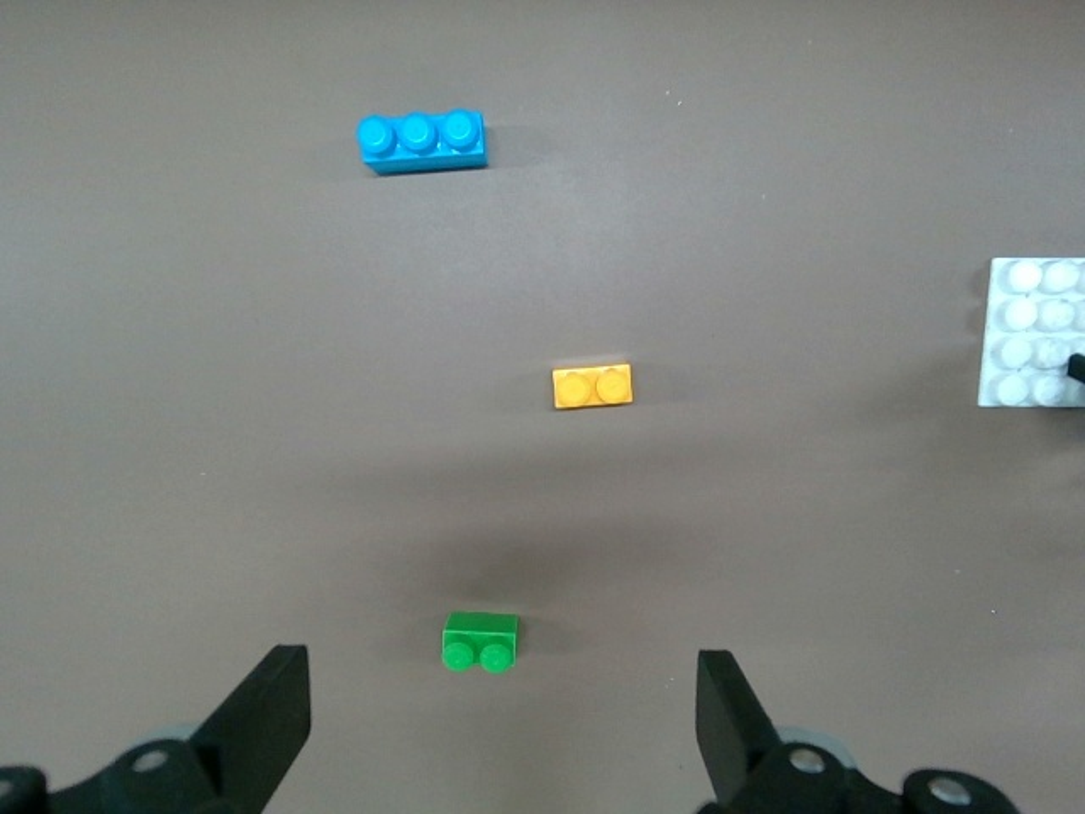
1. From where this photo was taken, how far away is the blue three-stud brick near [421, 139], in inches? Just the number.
19.1
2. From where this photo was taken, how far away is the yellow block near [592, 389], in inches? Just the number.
20.8
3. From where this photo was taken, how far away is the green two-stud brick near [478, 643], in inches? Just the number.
22.1
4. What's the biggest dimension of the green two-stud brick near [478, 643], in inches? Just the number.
2.6
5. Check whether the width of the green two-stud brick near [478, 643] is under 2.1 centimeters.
no
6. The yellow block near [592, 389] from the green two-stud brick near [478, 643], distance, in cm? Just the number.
23.8
